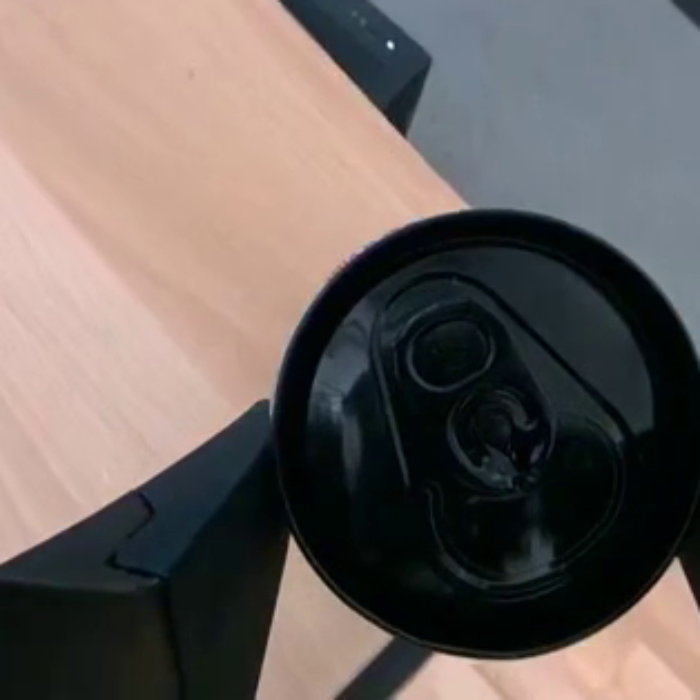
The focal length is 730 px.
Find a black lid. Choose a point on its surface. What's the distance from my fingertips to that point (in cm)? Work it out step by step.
Where the fingertips would meet: pixel (486, 427), depth ≈ 10.9 cm
Black lid: pixel (491, 409), depth ≈ 9.0 cm
Forward = object depth - fingertip depth = 9.0 - 10.9 = -1.9 cm
Right of the fingertips ≈ -0.1 cm
Down from the fingertips ≈ -0.5 cm
Total distance = √(forward² + right² + down²) = √((-1.9)² + (-0.1)² + (-0.5)²) = 2.0 cm
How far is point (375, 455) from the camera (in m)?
0.090
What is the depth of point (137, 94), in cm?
25.2
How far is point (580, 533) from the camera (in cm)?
8.9
